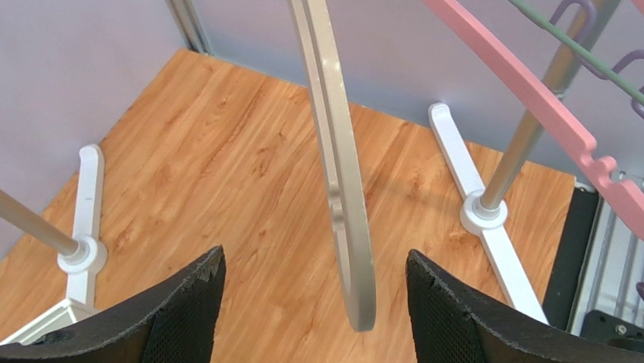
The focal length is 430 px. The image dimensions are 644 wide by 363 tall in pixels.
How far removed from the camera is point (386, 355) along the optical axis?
50.5 centimetres

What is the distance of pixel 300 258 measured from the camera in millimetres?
577

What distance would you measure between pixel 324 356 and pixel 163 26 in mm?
608

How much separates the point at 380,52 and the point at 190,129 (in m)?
0.328

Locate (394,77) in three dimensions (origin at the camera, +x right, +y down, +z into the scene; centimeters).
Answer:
(11.1, -15.8, 66.0)

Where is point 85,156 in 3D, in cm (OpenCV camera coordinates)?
(-37.6, -3.9, 67.0)

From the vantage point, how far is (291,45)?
708mm

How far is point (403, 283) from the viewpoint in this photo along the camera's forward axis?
0.548 metres

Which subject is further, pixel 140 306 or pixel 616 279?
pixel 616 279

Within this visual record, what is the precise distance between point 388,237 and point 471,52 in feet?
0.875

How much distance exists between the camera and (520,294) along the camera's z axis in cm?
51.0

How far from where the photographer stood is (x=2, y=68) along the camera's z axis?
533mm

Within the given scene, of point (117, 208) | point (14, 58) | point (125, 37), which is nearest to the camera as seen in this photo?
point (14, 58)

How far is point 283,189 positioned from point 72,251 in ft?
0.980

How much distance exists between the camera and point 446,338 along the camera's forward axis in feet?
0.326

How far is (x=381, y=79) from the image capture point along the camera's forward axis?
674 millimetres

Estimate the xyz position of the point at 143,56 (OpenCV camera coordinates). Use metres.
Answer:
(-0.307, -0.214, 0.734)

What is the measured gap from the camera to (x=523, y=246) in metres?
0.561

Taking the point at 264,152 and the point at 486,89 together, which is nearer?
the point at 486,89

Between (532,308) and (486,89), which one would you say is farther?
(486,89)

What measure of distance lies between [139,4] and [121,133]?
20.8cm

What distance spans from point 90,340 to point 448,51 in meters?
0.588

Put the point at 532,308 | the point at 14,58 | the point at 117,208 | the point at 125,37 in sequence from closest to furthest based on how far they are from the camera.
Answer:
the point at 532,308 < the point at 14,58 < the point at 117,208 < the point at 125,37
